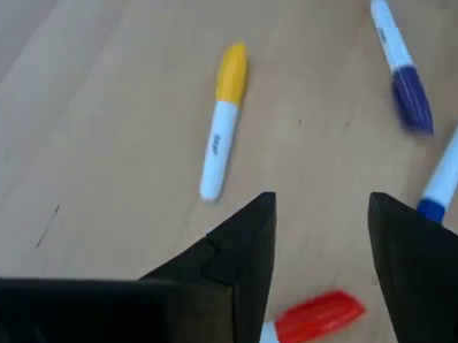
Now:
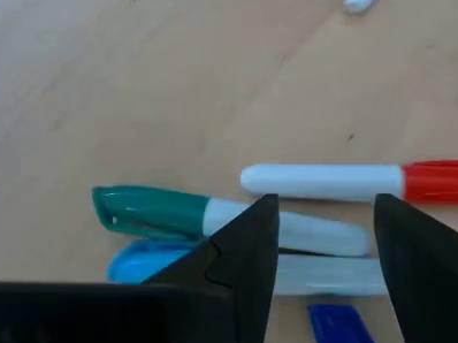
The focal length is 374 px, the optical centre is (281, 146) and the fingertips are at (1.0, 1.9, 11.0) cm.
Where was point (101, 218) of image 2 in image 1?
out of view
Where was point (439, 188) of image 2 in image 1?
[302, 330]
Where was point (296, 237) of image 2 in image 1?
out of view
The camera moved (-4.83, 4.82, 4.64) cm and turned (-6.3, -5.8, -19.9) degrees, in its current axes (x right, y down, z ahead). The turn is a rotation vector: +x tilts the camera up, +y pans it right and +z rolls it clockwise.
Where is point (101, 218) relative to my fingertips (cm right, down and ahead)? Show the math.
Match in image 1: out of view, so can't triangulate
Estimated depth ≈ 11.6 cm
Right of the camera = (x − centre x) × depth ÷ focal length = (101 − 281) × 11.6 ÷ 374 = -5.6 cm
Down from the camera = (y − centre y) × depth ÷ focal length = (218 − 146) × 11.6 ÷ 374 = 2.2 cm
Offset = (right, down, depth) − fingertips = (-5.6, 2.2, 11.6) − (1.0, 1.9, 11.0) = (-6.6, 0.3, 0.6) cm
Between the fingers? no
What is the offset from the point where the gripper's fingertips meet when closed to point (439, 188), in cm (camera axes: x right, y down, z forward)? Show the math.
Match in image 1: (302, 330)
Lens distortion: small
With the camera's turn undone = (302, 330) rotated by (6.3, 5.8, 19.9) degrees = (283, 285)
Disparity in x = 283 − 439 = -156 px
Pixels from centre = 283 − 281 = 2 px
Depth = (focal length × move right − pixels from centre × move ahead) ÷ disparity = (374 × (-4.83) − 2 × 4.64) ÷ (-156) = (-1806.42 − 9.28) ÷ (-156) = -1815.7 ÷ (-156) = 11.6 cm
Right of the camera = (x − centre x) × depth ÷ focal length = (439 − 281) × 11.6 ÷ 374 = 4.9 cm
Down from the camera = (y − centre y) × depth ÷ focal length = (188 − 146) × 11.6 ÷ 374 = 1.3 cm
Offset = (right, down, depth) − fingertips = (4.9, 1.3, 11.6) − (1.0, 1.9, 11.0) = (3.9, -0.6, 0.6) cm
Between the fingers? maybe
